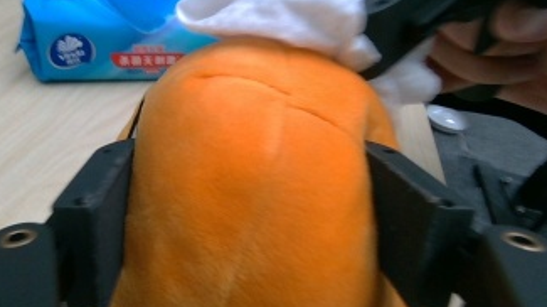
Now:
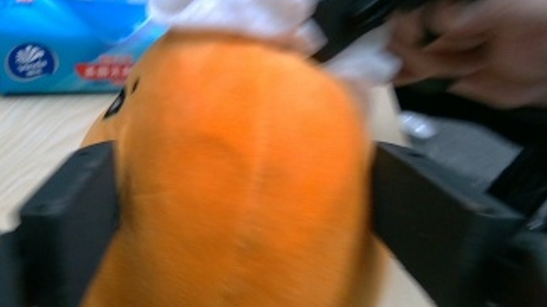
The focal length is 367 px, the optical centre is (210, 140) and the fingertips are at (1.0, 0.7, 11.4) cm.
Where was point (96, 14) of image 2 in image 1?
[131, 5]
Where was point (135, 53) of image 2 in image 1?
[167, 43]
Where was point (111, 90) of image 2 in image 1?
[144, 78]
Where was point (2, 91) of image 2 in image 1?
[44, 79]
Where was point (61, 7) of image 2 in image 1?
out of view
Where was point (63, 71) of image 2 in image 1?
[99, 60]
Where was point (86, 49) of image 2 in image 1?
[121, 39]
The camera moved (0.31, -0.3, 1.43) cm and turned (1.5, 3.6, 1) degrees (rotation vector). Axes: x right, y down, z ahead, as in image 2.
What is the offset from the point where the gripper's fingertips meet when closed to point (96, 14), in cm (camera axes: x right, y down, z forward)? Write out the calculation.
Same point in image 1: (131, 5)
Lens distortion: small
Without the rotation = (131, 5) rotated by (-1.5, -3.6, -1) degrees = (105, 15)
Disparity in x = 105 - 96 = 9 px, too small to triangulate
Depth by eye ≈ 28.0 cm
Right of the camera = (x - centre x) × depth / focal length = (96 - 210) × 28.0 / 367 = -8.7 cm
Down from the camera = (y - centre y) × depth / focal length = (14 - 140) × 28.0 / 367 = -9.6 cm
From the fingertips = (right, down, depth) - fingertips = (-8.7, -9.6, 28.0) - (1.0, 0.7, 11.4) = (-9.7, -10.3, 16.6) cm
Is that point where the fingertips would close? no
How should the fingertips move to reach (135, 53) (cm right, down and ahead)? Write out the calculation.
Same point in image 1: (167, 43)
Lens distortion: small
Without the rotation = (167, 43) rotated by (-1.5, -3.6, -1) degrees = (142, 53)
Disparity in x = 142 - 135 = 7 px, too small to triangulate
Depth by eye ≈ 29.1 cm
Right of the camera = (x - centre x) × depth / focal length = (135 - 210) × 29.1 / 367 = -5.9 cm
Down from the camera = (y - centre y) × depth / focal length = (53 - 140) × 29.1 / 367 = -6.9 cm
From the fingertips = (right, down, depth) - fingertips = (-5.9, -6.9, 29.1) - (1.0, 0.7, 11.4) = (-6.9, -7.6, 17.7) cm
Is that point where the fingertips would close? no
